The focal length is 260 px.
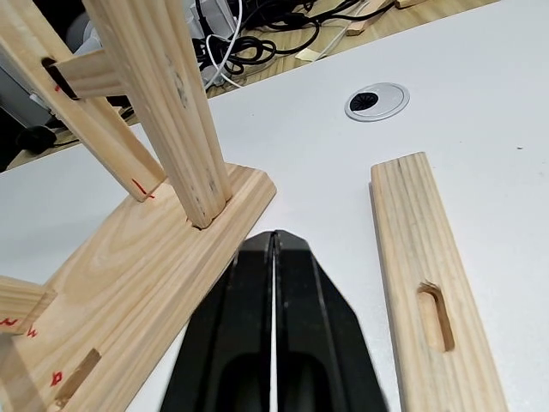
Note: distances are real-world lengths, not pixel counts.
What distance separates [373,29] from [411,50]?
10.6cm

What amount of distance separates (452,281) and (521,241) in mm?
53

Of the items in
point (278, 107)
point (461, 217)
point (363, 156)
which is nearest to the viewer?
point (461, 217)

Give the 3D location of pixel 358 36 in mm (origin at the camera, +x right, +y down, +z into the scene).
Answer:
(114, -253, 355)

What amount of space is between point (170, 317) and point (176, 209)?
3.43 inches

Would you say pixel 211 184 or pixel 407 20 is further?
pixel 407 20

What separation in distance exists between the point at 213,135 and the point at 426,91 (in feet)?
0.659

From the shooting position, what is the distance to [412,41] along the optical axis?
0.941ft

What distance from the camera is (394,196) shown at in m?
0.173

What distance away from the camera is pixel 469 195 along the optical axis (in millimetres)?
172

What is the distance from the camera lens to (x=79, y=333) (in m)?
0.179

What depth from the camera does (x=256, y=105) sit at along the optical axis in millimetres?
325

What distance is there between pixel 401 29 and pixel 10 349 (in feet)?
1.678

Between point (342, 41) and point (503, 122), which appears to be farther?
point (342, 41)

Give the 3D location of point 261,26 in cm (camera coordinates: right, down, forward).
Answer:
(-2.5, -38.2, 50.8)

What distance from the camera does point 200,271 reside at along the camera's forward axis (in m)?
0.182

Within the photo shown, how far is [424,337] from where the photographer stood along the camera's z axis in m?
0.124

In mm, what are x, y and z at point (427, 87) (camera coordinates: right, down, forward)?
(140, -123, 238)

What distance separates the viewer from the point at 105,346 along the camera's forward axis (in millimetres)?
167

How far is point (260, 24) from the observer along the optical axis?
506 mm

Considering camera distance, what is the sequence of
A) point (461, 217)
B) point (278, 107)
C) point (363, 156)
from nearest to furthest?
point (461, 217)
point (363, 156)
point (278, 107)

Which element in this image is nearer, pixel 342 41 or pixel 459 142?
pixel 459 142

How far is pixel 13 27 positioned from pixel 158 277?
0.566ft
